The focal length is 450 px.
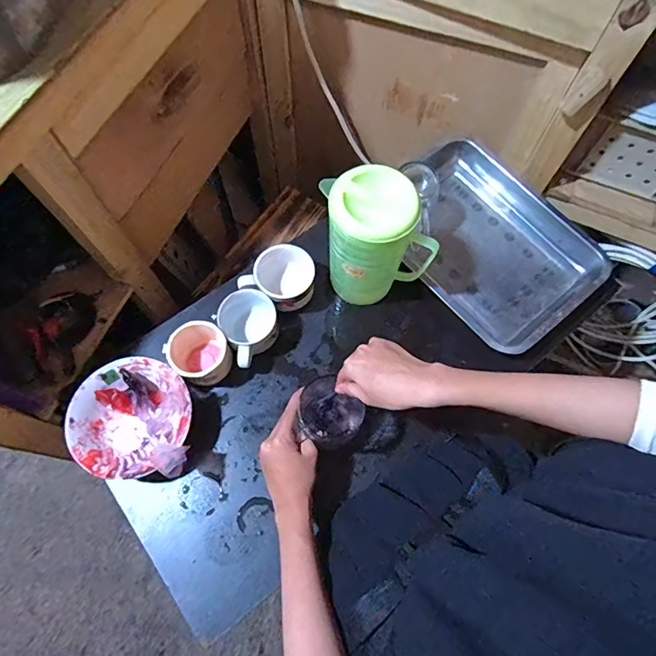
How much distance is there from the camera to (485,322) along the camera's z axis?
2.281ft

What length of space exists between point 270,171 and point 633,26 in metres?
0.732

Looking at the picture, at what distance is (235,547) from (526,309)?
21.60 inches

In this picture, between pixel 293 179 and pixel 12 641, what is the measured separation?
1.358 metres

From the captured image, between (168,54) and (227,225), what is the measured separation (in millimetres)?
406

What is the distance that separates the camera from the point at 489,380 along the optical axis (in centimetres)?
43.9

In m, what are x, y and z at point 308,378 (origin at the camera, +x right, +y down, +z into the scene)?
(-0.028, 0.074, 0.660)

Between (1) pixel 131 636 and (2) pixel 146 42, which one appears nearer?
(2) pixel 146 42

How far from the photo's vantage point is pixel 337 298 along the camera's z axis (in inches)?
27.74

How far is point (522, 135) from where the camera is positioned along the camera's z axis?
0.791m

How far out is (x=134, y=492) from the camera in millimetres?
594

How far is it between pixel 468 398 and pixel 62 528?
4.129 ft

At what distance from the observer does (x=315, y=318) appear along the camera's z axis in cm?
68.9

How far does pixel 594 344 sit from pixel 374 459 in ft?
2.638

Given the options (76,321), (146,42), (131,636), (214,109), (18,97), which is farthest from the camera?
(131,636)

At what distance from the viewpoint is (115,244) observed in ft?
2.224

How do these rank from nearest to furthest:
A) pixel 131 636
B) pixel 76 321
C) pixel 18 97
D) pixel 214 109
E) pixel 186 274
pixel 18 97, pixel 76 321, pixel 214 109, pixel 186 274, pixel 131 636

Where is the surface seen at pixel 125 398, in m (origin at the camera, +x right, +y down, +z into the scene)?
(-0.273, 0.095, 0.607)

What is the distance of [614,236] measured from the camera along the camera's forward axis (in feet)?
2.865

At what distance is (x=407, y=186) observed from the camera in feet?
1.802

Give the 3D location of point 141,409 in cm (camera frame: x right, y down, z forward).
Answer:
(-24.9, 11.0, 60.2)

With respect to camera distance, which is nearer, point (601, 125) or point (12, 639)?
point (601, 125)

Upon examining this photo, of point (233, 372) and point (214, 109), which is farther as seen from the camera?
point (214, 109)
